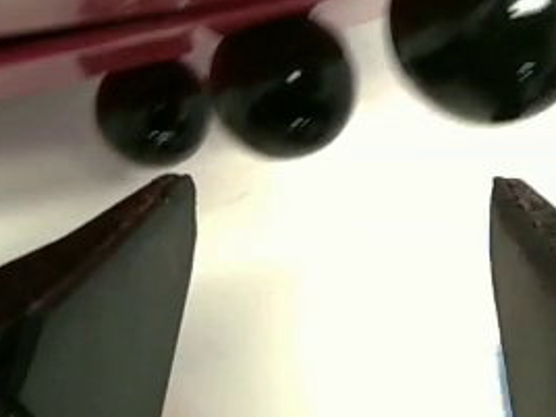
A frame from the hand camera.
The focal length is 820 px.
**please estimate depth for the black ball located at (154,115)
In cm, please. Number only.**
20.5

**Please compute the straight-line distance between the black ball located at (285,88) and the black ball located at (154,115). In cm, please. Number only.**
5.9

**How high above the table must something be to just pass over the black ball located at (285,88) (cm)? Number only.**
10.2

